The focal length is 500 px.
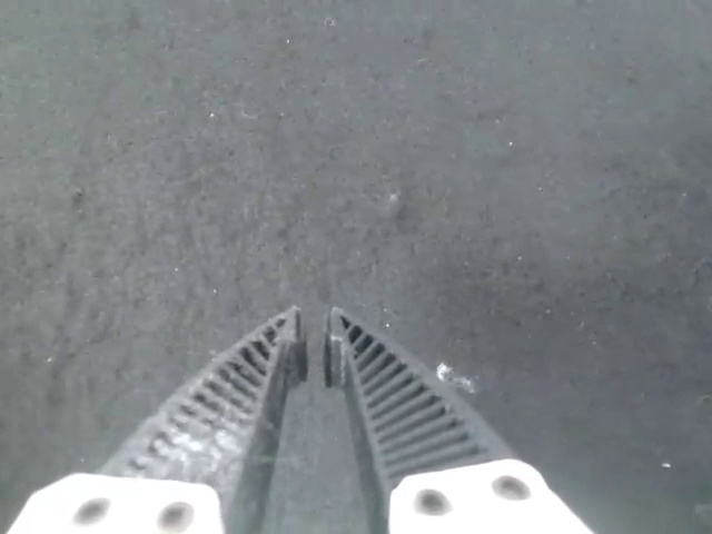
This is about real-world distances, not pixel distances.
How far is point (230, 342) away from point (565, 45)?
0.17 m

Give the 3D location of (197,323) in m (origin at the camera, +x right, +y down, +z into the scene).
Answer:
(-0.058, 0.024, 0.191)

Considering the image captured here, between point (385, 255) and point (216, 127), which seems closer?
point (385, 255)

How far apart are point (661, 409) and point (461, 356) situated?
0.203 ft

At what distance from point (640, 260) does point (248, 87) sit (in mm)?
166

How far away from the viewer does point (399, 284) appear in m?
0.18

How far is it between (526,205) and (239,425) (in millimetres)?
132

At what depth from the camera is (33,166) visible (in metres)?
0.23

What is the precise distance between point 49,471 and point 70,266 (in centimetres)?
7.8

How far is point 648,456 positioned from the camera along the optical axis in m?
0.15

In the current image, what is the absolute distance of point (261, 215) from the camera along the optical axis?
20.0cm

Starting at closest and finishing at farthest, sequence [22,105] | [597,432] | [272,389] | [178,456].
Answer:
1. [178,456]
2. [272,389]
3. [597,432]
4. [22,105]

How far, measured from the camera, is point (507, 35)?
0.20 meters

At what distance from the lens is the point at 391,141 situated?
0.20 metres

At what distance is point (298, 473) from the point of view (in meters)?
0.17

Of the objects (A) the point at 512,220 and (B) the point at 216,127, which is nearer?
(A) the point at 512,220

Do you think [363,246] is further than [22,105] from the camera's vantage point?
No

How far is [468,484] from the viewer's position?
0.253 feet

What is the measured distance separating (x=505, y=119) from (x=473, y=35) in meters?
0.04

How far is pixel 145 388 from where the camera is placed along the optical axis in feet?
0.62

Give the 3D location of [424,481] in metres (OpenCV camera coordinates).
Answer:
(0.011, 0.034, 0.078)

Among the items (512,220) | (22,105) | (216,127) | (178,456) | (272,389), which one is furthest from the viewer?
(22,105)

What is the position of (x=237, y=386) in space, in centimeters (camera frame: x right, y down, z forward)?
(-2.3, 2.6, 10.3)
